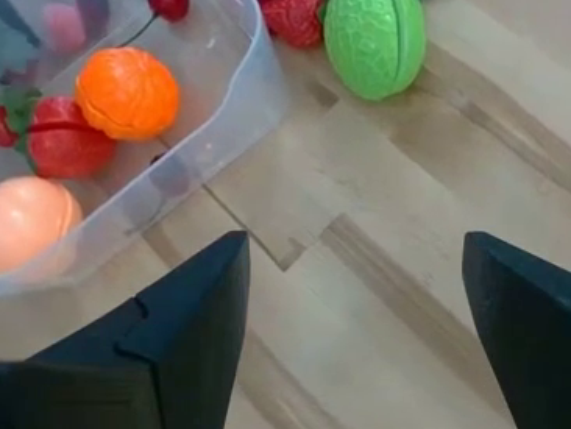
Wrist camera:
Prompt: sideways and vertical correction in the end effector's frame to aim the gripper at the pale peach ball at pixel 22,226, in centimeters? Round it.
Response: You'd move 16 centimeters to the left and 6 centimeters down.

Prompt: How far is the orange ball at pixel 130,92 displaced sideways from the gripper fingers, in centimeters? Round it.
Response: 11 centimeters to the left, approximately.

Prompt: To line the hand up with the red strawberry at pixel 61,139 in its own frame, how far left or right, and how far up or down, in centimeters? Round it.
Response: To line the gripper up with the red strawberry at pixel 61,139 in its own frame, it should move 15 centimeters to the left and 2 centimeters down.

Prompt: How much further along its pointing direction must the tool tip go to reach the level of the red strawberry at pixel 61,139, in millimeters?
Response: 152 millimeters more.

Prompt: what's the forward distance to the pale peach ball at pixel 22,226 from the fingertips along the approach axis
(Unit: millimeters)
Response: Estimated 122 millimeters.

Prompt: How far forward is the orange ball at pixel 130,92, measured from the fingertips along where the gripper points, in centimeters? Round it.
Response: Close to 15 centimeters.

